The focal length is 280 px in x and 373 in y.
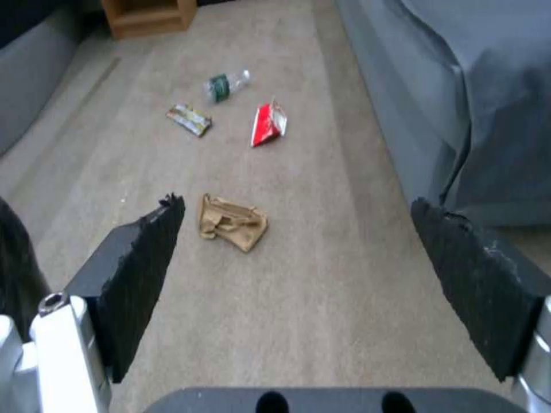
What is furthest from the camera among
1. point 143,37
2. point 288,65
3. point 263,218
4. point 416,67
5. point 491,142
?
point 143,37

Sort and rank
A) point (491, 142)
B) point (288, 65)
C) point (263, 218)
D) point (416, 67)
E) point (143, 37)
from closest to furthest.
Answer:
point (491, 142) < point (416, 67) < point (263, 218) < point (288, 65) < point (143, 37)

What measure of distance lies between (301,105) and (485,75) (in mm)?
617

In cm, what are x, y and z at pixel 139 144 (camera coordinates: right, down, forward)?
(-44.0, -14.8, 89.6)

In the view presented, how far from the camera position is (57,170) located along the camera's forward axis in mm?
860

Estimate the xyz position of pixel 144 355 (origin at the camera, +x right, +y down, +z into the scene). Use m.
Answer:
(-0.238, 0.203, 0.501)

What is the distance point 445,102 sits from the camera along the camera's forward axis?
432 mm

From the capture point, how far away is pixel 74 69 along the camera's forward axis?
51.79 inches

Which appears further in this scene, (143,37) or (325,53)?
(143,37)

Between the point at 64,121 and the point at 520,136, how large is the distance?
1.313 meters

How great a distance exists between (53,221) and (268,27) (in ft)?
3.623

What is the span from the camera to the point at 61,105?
1.117 meters

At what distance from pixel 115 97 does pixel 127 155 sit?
1.180ft

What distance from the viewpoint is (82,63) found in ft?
4.443

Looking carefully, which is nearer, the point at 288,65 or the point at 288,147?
the point at 288,147

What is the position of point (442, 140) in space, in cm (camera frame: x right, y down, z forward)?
(27.7, -8.2, 46.5)

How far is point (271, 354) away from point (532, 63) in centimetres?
48.3

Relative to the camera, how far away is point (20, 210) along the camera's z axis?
2.518 feet

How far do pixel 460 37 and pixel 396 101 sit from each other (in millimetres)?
244

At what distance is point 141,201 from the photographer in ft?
2.428

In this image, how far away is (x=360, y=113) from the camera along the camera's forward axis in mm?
874

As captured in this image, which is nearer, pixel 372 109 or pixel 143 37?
pixel 372 109

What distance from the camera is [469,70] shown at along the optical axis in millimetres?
370
